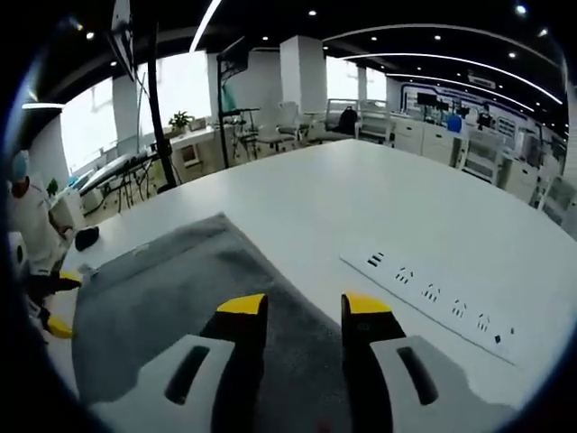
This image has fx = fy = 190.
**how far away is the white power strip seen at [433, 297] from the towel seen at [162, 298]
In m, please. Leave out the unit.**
0.31

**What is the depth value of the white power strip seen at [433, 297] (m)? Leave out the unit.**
0.16

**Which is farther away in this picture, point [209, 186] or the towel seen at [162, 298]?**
point [209, 186]

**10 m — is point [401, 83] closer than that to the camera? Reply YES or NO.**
YES

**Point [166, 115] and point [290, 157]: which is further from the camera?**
point [166, 115]

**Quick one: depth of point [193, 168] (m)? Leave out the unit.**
3.14

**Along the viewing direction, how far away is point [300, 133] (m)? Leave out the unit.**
3.31

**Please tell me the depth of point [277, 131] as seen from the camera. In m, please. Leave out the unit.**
2.92

